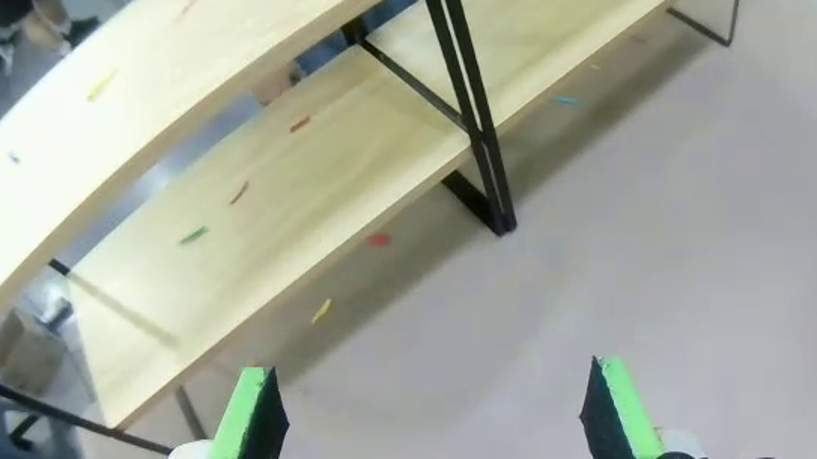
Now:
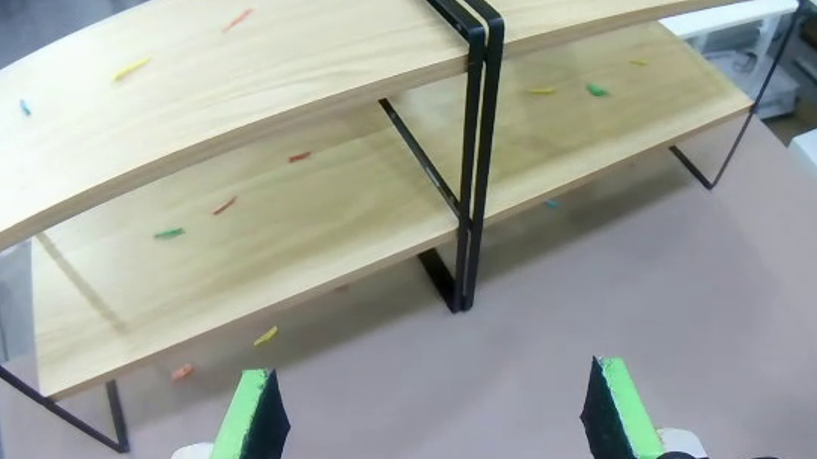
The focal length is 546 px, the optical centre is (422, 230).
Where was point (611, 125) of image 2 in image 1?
[602, 3]
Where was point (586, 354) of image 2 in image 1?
[645, 243]
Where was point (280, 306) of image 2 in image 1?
[315, 272]
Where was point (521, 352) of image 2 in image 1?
[578, 258]
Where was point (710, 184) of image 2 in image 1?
[727, 40]
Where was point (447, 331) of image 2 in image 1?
[499, 257]
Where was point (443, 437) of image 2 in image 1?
[520, 364]
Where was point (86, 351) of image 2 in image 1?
[142, 371]
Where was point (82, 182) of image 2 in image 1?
[73, 201]
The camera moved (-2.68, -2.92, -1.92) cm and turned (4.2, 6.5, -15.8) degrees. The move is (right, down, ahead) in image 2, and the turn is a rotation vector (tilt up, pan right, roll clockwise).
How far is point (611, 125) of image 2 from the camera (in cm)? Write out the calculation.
Same point in image 1: (602, 3)
Lens distortion: too large to triangulate
Depth by eye: about 53.7 cm
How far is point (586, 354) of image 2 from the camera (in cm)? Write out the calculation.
Same point in image 1: (645, 243)
Lens distortion: too large to triangulate
Depth by eye: about 56.6 cm
